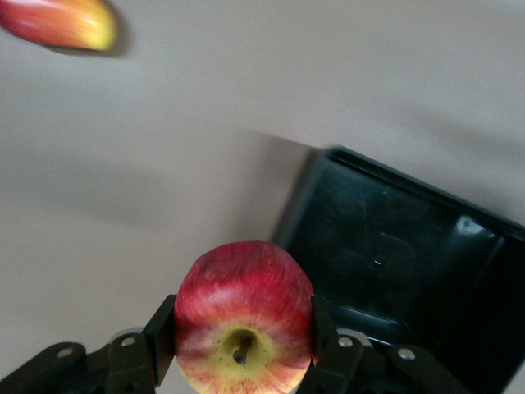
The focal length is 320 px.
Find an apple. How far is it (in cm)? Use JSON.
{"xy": [243, 312], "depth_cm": 13.3}
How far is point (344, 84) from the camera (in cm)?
37.2
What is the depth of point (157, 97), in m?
0.363
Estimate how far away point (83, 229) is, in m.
0.395
